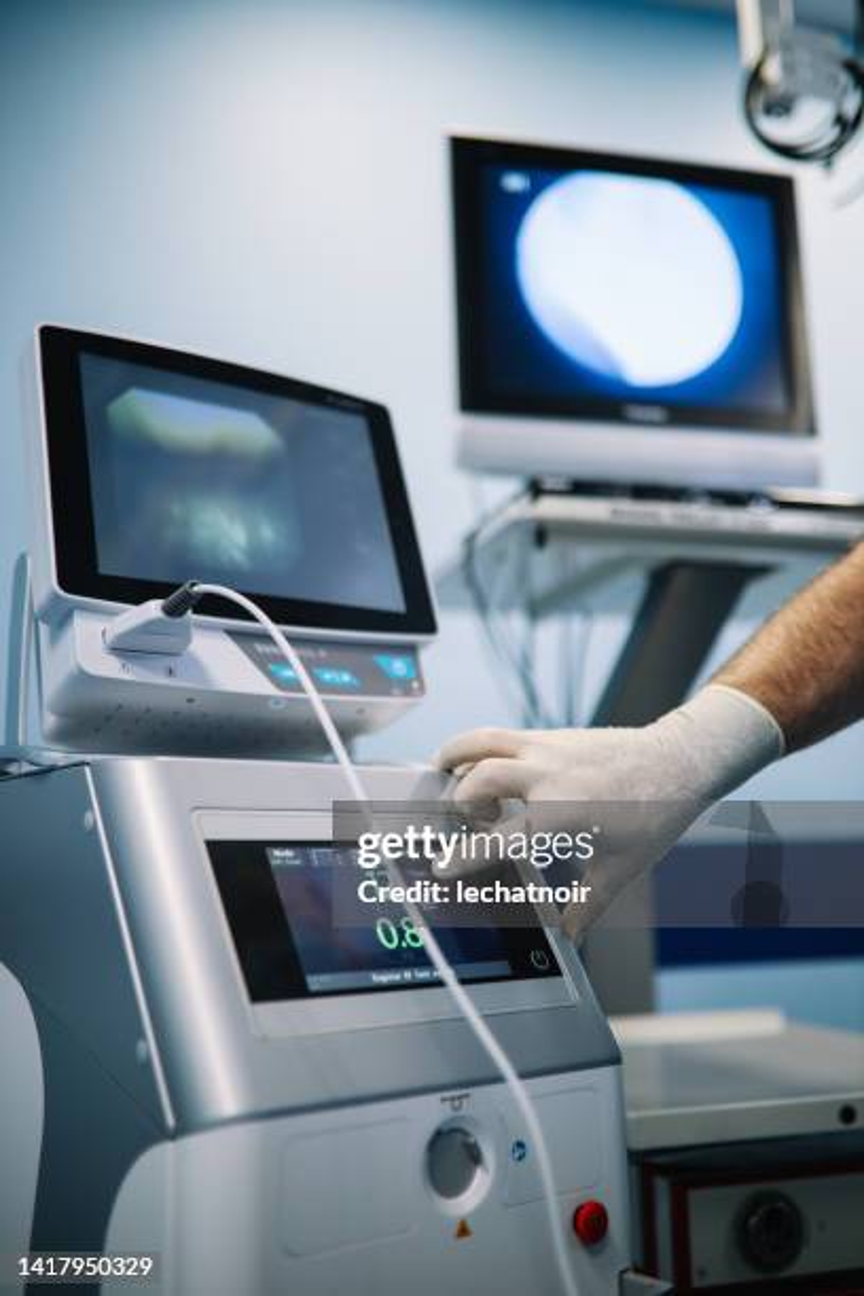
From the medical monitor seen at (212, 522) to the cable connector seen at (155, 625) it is 137 mm.
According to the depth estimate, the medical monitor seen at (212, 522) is 1192 mm from the camera.
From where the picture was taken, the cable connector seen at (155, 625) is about 1076 mm away.
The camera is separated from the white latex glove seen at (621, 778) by 1125 mm.
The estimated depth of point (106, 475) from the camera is 1144 mm.
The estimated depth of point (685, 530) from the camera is 1479 mm.
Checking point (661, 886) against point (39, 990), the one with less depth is point (39, 990).
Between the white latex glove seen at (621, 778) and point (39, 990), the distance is 376 mm.
